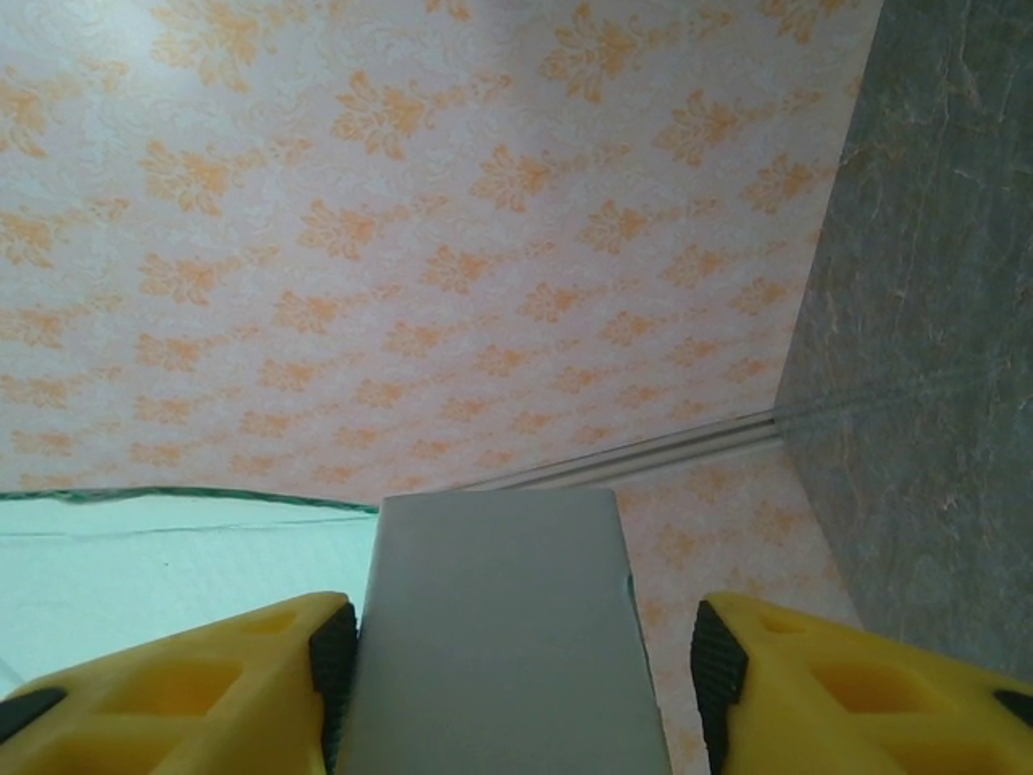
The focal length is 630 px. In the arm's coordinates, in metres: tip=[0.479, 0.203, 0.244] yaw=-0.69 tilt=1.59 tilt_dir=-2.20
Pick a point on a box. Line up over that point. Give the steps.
Box: at (504, 662)
Going straight down, the gripper lands at: (525, 619)
Error right in the image: about 0.002 m
Error up in the image: about 0.005 m, ignoring height (the point only appears below the landing spot because of the viewpoint)
Image right, in the arm's axes = (cos(yaw), sin(yaw)) = (cos(-0.69), sin(-0.69)) = (0.771, -0.637)
Image up, in the arm's axes = (-sin(yaw), cos(yaw)) = (0.637, 0.771)
Move = error right * image right + error up * image up = 0.002 * (0.771, -0.637) + 0.005 * (0.637, 0.771) = (0.005, 0.003) m
Goal = tip + move = (0.479, 0.203) + (0.005, 0.003) = (0.484, 0.206) m
Distance to move = sqrt(0.005^2 + 0.003^2) = 0.006 m
Already lined up (within 0.02 m)? 0.006 < 0.02, so yes
